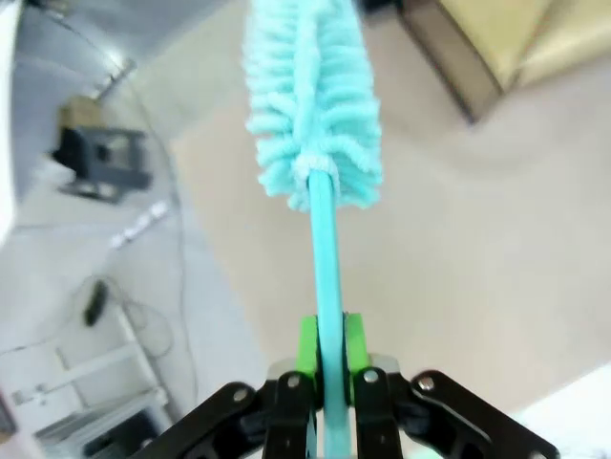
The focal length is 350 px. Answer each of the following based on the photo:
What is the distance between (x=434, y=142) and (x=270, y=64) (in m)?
0.315

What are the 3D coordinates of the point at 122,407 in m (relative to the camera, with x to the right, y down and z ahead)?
(-0.917, 0.840, 1.379)

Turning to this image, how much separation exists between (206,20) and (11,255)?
8.097 feet

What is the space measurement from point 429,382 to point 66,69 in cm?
282.6

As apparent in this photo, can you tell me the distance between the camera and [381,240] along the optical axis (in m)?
0.432

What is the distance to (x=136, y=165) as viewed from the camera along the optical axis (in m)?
1.609

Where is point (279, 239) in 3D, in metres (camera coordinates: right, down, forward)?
(-0.042, 0.005, 0.472)

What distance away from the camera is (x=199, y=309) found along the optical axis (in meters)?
1.561

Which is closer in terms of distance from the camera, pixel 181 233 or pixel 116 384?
pixel 181 233

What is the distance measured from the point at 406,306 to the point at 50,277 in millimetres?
2491

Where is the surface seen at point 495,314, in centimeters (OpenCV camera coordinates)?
(23.7, 10.0, 39.3)

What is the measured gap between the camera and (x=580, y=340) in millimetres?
355

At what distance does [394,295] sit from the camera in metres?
0.431

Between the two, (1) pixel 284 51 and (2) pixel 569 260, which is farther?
(2) pixel 569 260

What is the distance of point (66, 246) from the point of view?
1.865m

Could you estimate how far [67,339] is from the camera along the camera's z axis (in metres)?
1.936

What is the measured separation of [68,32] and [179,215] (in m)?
2.097

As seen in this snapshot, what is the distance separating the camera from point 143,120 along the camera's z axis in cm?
167.1

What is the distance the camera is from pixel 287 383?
0.102 metres

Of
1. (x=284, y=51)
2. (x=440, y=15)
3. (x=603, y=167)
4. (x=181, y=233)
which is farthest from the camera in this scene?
(x=181, y=233)

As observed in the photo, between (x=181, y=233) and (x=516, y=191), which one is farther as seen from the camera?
(x=181, y=233)

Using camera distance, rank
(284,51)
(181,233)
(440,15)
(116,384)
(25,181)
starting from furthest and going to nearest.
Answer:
(25,181)
(116,384)
(181,233)
(440,15)
(284,51)

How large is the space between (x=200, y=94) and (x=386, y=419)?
175.1cm
